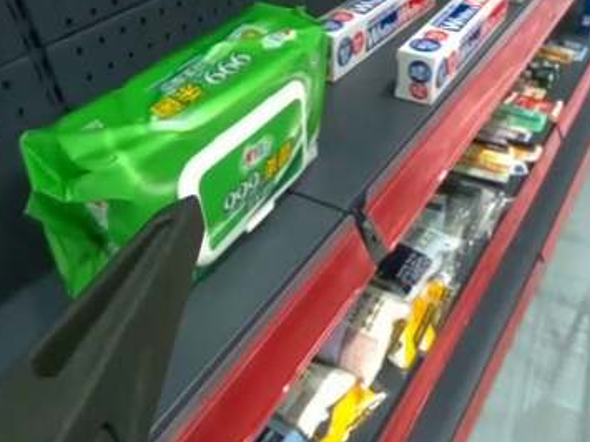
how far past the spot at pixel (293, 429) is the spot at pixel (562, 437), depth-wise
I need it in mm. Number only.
462
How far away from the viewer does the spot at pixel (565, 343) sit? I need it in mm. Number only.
1281
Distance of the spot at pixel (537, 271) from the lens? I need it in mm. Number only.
1311
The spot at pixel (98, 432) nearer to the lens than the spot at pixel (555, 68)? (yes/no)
yes
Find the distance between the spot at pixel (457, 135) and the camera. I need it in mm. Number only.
466
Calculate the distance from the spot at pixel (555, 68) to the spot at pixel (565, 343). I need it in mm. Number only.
679
